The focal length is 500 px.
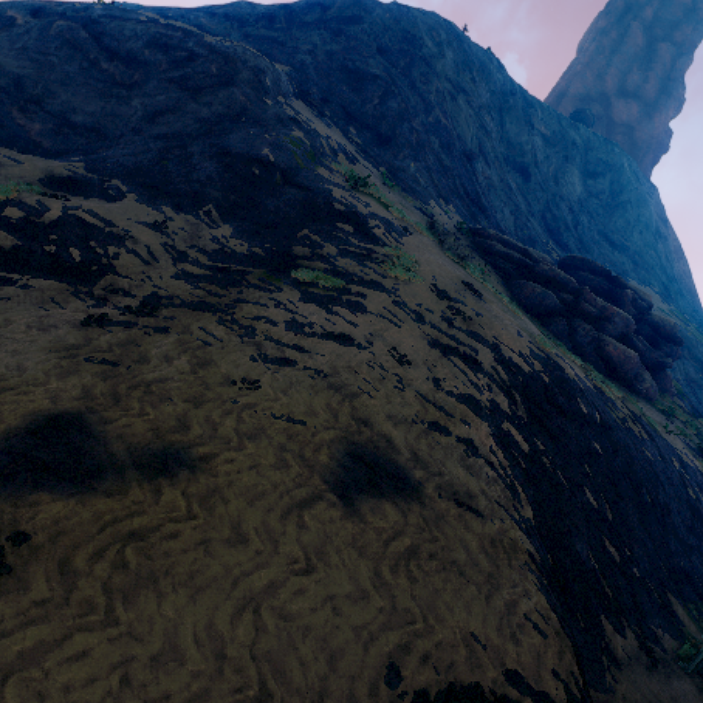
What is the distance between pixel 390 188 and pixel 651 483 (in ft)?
55.1

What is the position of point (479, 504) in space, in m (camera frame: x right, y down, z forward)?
(1.96, 2.37, 7.52)

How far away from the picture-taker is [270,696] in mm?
3749

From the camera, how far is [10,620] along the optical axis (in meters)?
3.49

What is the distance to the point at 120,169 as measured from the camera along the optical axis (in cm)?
1676

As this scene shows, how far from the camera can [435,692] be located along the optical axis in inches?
176

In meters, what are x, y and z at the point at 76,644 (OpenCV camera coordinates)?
(-2.11, 2.25, 3.49)

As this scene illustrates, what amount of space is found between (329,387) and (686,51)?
8936cm

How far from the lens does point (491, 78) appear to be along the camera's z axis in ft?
152

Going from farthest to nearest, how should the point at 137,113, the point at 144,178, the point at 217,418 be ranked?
the point at 137,113, the point at 144,178, the point at 217,418

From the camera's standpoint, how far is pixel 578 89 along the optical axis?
73.7 metres

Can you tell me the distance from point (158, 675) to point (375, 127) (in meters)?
29.9

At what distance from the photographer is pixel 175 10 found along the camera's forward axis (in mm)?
35204

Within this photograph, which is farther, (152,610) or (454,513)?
(454,513)

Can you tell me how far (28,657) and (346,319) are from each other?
856 cm

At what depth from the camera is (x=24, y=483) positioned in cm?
478

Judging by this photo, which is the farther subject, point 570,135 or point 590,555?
point 570,135

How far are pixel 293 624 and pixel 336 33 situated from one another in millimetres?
36986

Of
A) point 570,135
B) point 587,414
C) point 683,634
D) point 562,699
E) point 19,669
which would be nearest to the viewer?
point 19,669

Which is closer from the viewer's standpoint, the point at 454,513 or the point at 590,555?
the point at 454,513

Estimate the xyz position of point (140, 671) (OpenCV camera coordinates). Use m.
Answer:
(-1.63, 2.46, 3.50)

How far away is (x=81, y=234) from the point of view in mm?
11806

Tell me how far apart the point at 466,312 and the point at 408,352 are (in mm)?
4018
